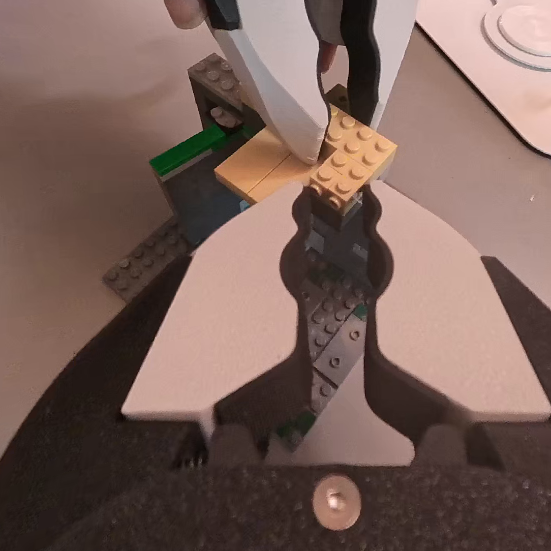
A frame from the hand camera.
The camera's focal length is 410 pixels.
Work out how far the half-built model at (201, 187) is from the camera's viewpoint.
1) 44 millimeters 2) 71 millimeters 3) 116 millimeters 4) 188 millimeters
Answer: 4)
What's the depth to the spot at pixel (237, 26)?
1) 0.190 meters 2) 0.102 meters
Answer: 2)
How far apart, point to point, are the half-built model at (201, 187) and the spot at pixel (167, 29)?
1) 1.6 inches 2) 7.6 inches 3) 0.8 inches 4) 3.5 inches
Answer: 2)
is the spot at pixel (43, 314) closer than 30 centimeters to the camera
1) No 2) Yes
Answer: 2)
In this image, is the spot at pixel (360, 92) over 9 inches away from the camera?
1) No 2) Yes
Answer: 1)
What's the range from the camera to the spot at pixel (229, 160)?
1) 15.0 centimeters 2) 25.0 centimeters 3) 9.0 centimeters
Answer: 1)
